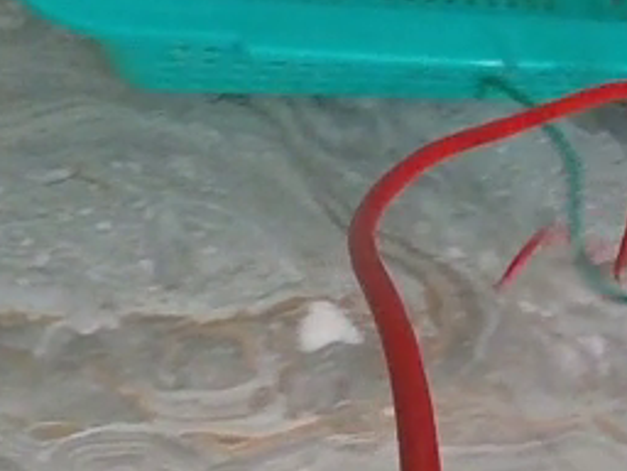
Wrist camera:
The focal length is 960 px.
what is the distance from camera to the spot at pixel (557, 13) minus the distance to the spot at pixel (133, 376)
Report lengths in cm. Digits only. -> 8.2
How far are the spot at pixel (557, 13) and the spot at pixel (133, 376) from each other? Report lengths in cm. Digits only. -> 22.7
how far away is the spot at pixel (94, 121) from the camera in this shot
Report lengths in cm. Digits only. -> 34.2
80cm: is the spot at pixel (464, 445) farther than that from the camera? (Y/N) -> N.
does the camera sit more than 26cm from the spot at pixel (591, 271)
(Y/N) -> Y.
Distance from the spot at pixel (72, 65) to the spot at pixel (15, 204)? Report lengths in cm. Digits only. -> 5.5
Need depth of the spot at pixel (72, 65) from the camera. Report lengths in cm. Digits only. -> 34.7
Find the depth of the spot at pixel (15, 204). Report lengths in cm. Digits only. -> 32.7
